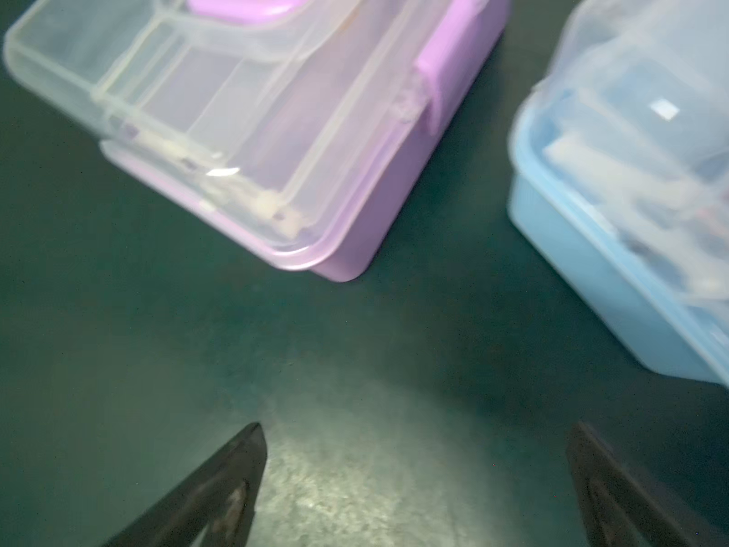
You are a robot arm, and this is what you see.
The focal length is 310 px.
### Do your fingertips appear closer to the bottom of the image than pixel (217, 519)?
no

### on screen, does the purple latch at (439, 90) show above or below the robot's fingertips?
above

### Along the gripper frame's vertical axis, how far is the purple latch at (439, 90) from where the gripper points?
0.095m up

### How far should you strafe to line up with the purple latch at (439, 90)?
0.017m right

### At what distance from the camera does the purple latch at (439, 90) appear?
0.166m

